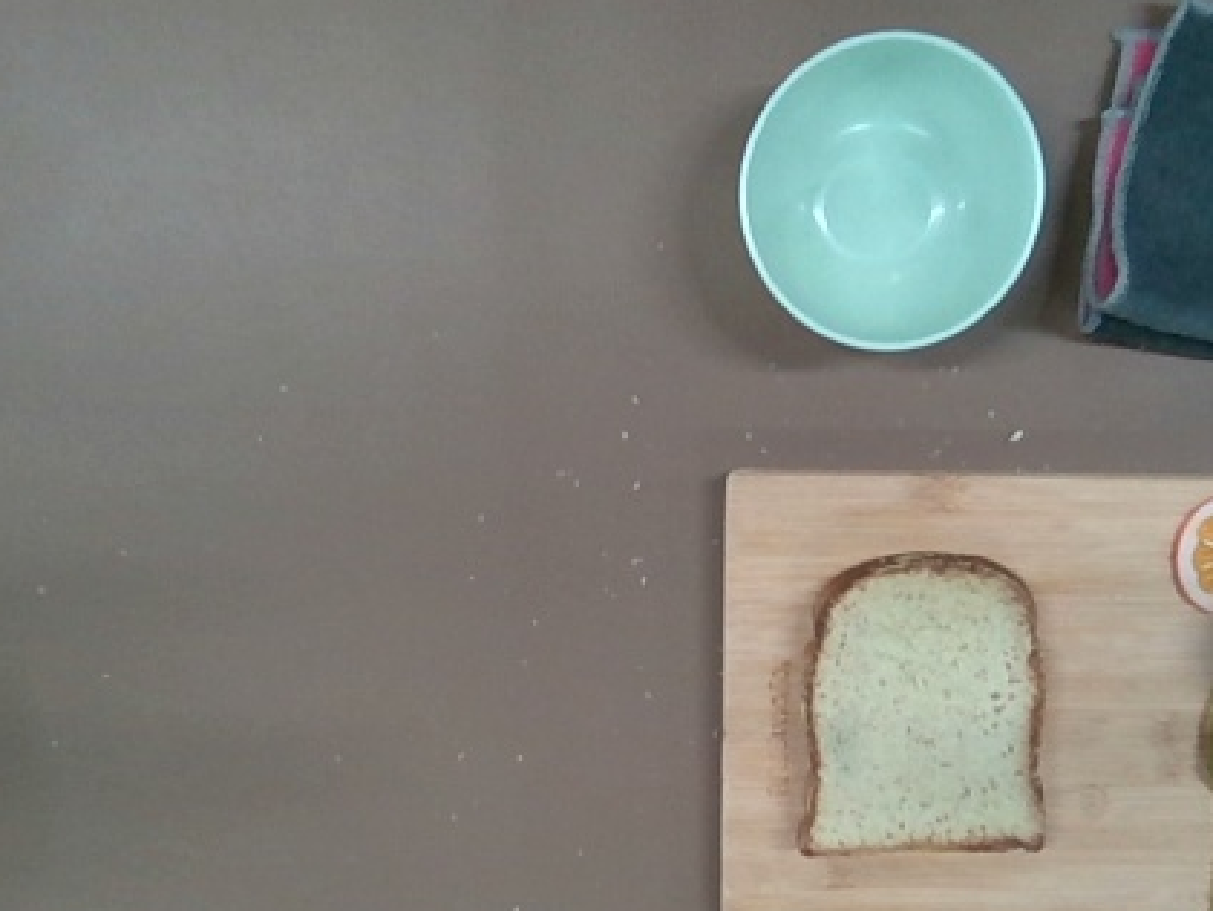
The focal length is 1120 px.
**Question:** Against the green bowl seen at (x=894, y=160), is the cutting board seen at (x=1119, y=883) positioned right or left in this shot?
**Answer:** right

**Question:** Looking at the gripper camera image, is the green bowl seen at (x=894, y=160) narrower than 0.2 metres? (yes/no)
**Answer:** yes

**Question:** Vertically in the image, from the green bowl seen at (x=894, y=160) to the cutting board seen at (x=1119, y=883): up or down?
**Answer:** down

